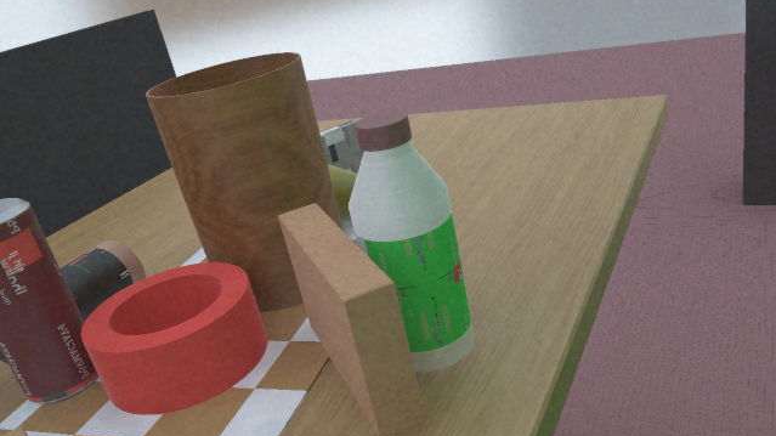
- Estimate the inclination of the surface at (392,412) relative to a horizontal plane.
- ~90 degrees
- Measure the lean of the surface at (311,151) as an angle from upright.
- ~0 degrees
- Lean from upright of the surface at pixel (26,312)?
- ~0 degrees
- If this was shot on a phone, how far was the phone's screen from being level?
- ~67 degrees
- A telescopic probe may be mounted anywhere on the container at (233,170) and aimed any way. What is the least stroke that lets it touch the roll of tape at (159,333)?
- ~0.3 in
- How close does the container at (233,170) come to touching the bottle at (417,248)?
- ~3.5 in
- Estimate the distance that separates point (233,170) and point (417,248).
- ~6.3 in
